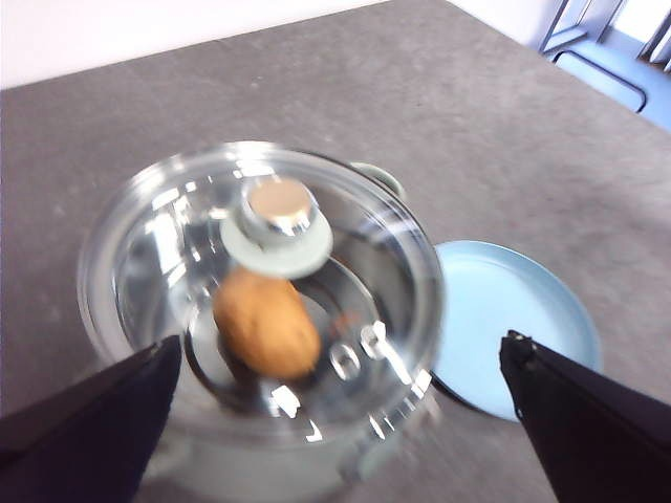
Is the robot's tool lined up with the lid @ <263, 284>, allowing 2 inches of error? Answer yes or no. no
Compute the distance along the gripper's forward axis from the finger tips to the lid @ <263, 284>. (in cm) 21.1 centimeters
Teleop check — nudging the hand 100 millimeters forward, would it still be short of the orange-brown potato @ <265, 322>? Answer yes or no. yes
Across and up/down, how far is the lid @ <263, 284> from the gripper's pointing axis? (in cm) 6.0 centimeters to the left and 7.6 centimeters down
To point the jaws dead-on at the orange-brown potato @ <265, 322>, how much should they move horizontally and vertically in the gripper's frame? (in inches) 2.2 inches to the left and 3.7 inches down
